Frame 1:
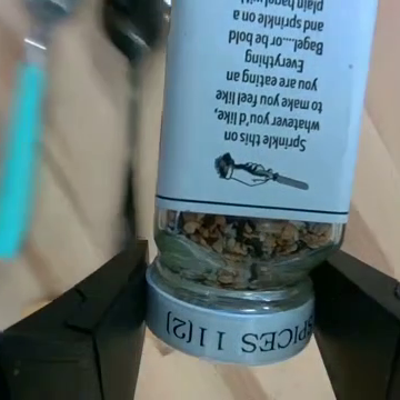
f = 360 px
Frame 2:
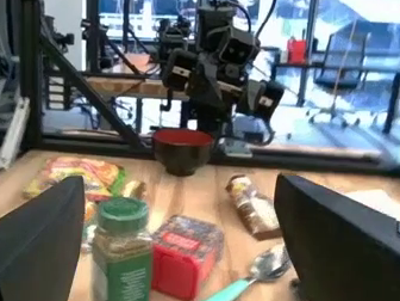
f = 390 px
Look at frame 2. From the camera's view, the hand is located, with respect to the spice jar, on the right.
